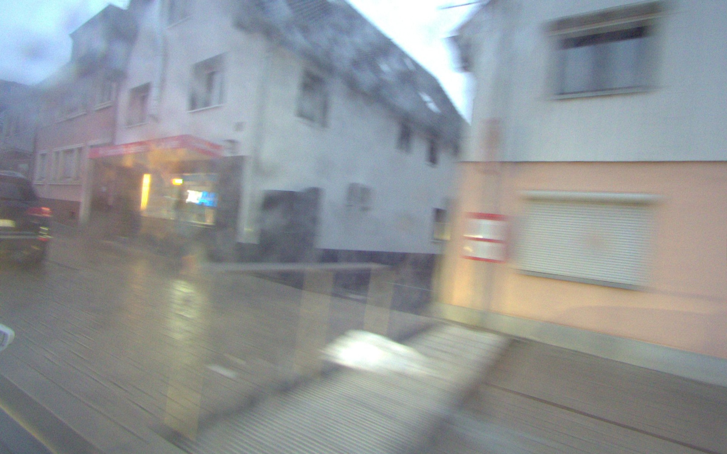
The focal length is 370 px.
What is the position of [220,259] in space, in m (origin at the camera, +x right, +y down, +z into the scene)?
(-3.54, 0.52, 9.12)

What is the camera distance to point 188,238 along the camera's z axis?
9944 mm

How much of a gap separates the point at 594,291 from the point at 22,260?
1043cm

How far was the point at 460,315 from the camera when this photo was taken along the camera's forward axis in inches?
256

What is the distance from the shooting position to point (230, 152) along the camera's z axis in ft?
30.0

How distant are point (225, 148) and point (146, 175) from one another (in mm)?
4826

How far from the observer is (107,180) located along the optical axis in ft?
49.1

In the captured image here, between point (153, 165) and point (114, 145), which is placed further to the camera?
point (114, 145)

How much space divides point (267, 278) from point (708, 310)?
7890mm

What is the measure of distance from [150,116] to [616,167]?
1269 centimetres

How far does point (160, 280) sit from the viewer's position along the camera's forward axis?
7.21 m

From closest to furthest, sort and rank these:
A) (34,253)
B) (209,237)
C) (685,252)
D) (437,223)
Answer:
1. (685,252)
2. (34,253)
3. (209,237)
4. (437,223)

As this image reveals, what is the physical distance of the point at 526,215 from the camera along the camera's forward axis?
20.0 feet

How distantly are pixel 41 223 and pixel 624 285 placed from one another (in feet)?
32.1

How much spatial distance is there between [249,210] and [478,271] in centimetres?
540

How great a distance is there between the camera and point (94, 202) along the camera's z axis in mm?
15715

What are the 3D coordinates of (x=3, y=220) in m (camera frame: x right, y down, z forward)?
(-6.15, -0.28, 6.36)

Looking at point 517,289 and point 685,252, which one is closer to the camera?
point 685,252

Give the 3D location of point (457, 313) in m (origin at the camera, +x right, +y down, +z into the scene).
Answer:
(1.62, 1.29, 6.55)

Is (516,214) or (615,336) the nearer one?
(615,336)

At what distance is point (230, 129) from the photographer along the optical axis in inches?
359

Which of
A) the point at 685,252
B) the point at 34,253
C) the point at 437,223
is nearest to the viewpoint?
the point at 685,252

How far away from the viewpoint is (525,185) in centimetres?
610
